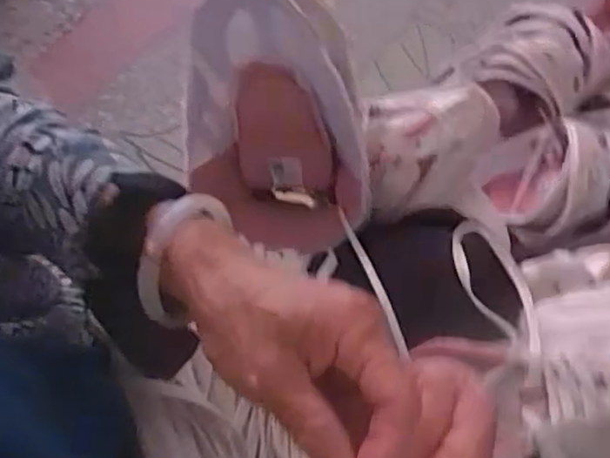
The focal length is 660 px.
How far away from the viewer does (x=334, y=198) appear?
1.900 ft

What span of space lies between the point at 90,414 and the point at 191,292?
12.5 cm

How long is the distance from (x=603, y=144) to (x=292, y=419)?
0.70 m

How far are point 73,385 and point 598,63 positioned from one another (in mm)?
941

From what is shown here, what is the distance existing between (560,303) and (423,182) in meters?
0.20

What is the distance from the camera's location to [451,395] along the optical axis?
32.3 centimetres

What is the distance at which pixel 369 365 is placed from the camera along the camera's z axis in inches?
10.34

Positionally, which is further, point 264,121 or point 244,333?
point 264,121

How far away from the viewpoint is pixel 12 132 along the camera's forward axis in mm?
359

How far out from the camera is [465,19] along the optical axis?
115.6 cm

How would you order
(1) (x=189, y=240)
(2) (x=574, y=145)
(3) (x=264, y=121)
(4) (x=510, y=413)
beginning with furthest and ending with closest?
(2) (x=574, y=145)
(3) (x=264, y=121)
(4) (x=510, y=413)
(1) (x=189, y=240)

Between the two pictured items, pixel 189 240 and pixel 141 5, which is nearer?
pixel 189 240

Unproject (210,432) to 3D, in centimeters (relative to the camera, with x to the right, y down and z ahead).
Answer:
(-5.7, 12.4, 40.7)

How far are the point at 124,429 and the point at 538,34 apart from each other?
2.527 ft

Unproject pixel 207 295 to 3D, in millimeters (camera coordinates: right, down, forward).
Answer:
(-41, 29, 290)

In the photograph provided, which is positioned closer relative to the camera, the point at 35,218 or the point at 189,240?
the point at 189,240

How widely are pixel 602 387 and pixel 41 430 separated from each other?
333mm

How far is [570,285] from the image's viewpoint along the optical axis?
0.54 m

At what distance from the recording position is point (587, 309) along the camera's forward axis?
0.51 metres

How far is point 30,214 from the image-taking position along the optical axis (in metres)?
0.35

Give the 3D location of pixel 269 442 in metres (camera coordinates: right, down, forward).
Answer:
(-0.022, 0.138, 0.426)

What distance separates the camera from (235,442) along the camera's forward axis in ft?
1.34

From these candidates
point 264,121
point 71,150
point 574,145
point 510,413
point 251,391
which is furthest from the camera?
point 574,145
